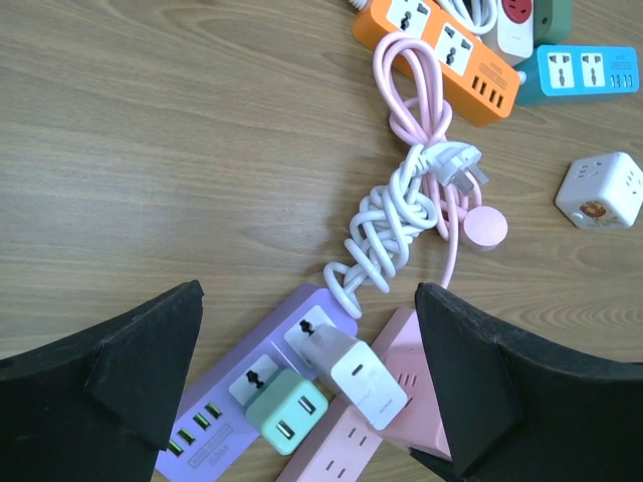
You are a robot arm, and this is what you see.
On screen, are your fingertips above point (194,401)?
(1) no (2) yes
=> (2) yes
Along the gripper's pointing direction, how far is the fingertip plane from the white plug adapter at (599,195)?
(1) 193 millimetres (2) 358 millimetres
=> (1) 193 millimetres
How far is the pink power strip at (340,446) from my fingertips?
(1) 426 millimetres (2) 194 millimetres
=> (2) 194 millimetres
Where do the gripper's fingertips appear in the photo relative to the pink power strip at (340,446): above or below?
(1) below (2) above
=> (2) above
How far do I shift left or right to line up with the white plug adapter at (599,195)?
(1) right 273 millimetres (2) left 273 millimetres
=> (1) right 273 millimetres
